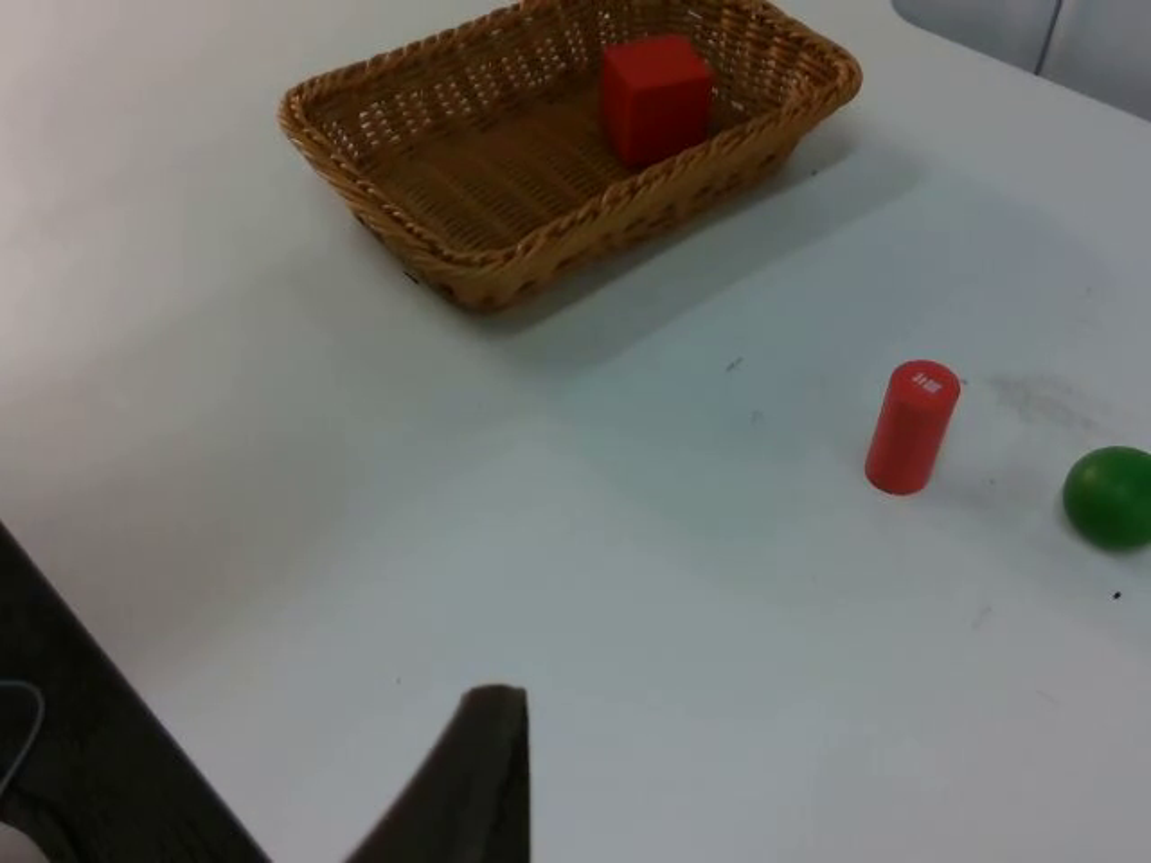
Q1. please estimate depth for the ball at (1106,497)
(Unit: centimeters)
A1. About 46.2 cm

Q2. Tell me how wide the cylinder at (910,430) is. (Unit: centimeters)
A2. About 2.8 cm

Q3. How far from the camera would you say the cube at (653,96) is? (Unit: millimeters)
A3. About 604 mm

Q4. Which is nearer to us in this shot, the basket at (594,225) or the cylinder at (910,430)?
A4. The cylinder

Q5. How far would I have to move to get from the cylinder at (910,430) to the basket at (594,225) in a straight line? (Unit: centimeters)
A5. About 18.5 cm

